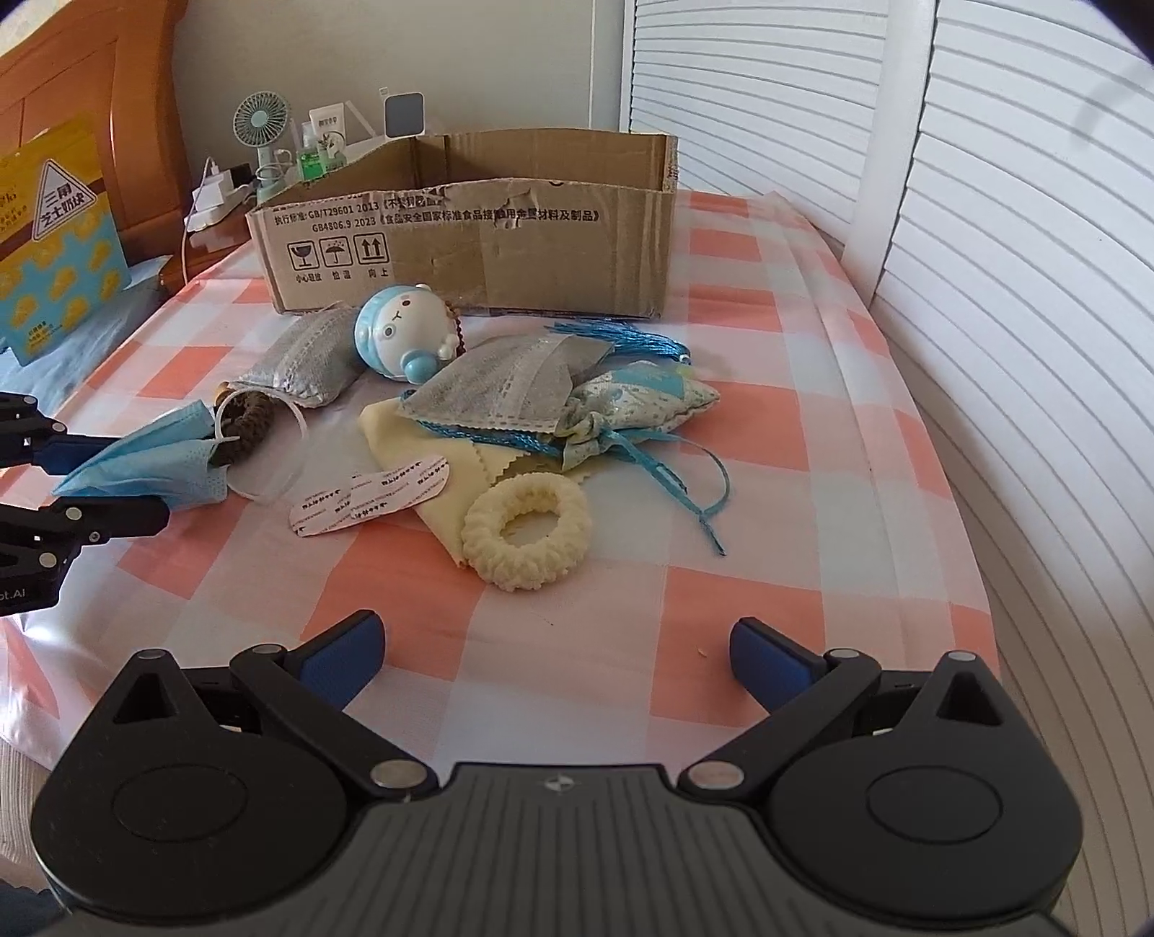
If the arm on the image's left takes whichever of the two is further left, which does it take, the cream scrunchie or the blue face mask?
the blue face mask
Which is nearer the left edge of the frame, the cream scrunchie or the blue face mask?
the blue face mask
